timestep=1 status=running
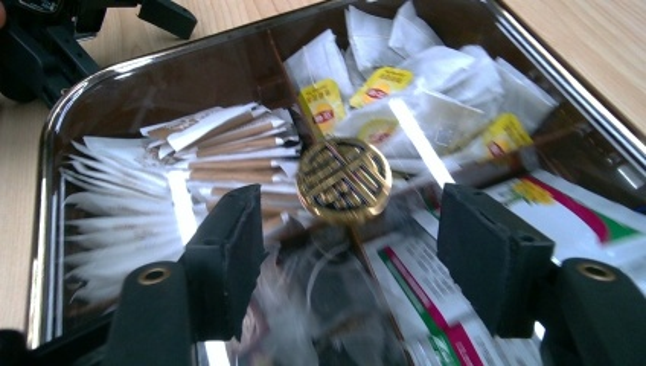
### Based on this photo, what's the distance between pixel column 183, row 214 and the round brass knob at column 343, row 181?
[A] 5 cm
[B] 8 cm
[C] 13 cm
B

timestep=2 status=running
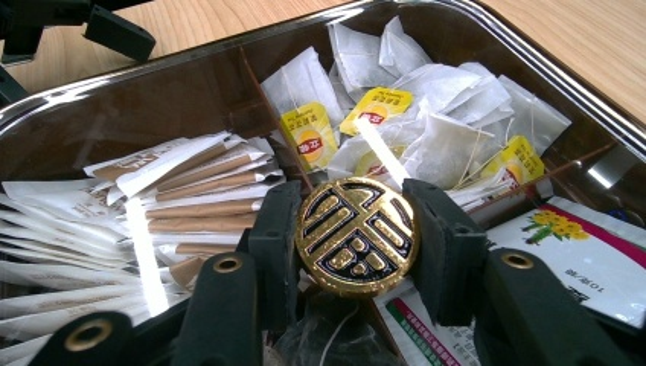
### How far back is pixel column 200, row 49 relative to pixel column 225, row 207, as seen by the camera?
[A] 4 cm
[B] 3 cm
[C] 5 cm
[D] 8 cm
B

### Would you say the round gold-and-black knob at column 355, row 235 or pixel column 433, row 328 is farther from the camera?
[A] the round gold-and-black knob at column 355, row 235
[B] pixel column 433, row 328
B

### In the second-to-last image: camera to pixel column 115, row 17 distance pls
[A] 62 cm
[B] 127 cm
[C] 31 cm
C

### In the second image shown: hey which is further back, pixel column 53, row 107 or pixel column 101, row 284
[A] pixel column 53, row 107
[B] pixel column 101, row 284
A

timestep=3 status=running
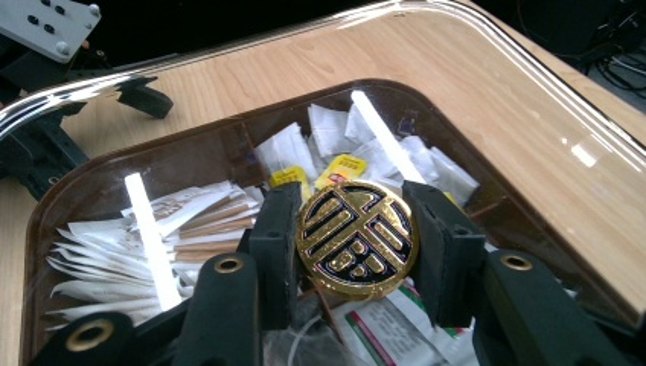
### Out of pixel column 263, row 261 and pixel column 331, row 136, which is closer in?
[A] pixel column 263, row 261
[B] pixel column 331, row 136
A

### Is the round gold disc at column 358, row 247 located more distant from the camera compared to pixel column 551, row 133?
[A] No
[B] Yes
A

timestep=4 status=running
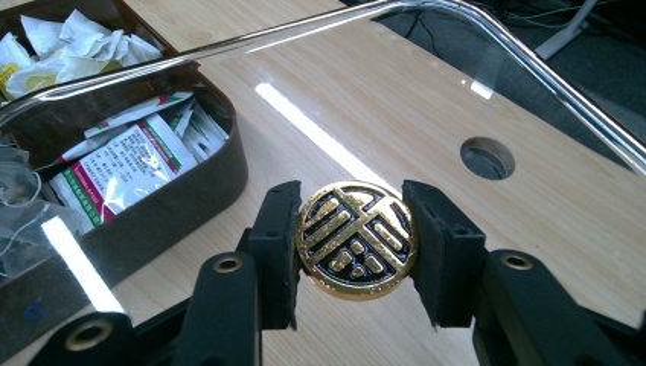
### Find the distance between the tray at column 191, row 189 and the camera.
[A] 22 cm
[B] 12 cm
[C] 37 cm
A

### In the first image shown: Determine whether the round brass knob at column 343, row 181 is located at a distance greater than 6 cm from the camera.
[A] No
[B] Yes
B

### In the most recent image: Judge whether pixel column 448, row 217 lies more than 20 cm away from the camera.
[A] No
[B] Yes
A

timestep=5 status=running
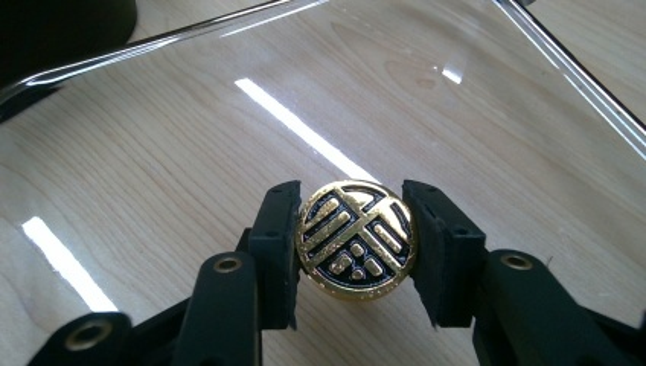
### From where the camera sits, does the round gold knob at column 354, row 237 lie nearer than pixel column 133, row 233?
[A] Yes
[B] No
A

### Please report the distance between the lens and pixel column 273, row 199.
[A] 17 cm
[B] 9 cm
B

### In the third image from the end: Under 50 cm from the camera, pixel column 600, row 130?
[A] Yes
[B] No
A

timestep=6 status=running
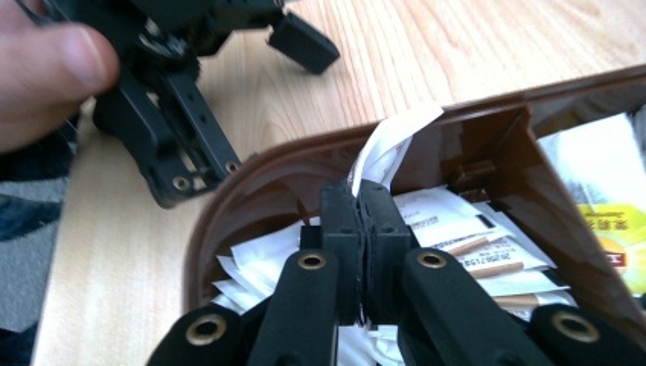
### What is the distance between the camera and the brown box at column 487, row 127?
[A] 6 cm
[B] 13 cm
B

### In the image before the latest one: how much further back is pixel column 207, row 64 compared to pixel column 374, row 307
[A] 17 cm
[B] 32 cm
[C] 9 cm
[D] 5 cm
D

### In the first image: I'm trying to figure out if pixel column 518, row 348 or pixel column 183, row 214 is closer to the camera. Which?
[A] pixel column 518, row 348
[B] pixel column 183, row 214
A

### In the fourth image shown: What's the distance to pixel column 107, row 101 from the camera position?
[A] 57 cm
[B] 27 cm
B

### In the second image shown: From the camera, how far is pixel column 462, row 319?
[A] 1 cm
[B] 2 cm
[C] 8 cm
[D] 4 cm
C

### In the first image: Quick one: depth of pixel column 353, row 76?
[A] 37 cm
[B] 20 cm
B

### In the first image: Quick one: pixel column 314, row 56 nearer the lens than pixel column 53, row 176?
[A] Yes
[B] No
B

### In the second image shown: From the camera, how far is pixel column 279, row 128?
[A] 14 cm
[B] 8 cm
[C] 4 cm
A

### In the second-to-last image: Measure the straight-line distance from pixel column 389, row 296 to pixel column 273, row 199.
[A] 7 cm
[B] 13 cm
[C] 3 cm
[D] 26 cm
A

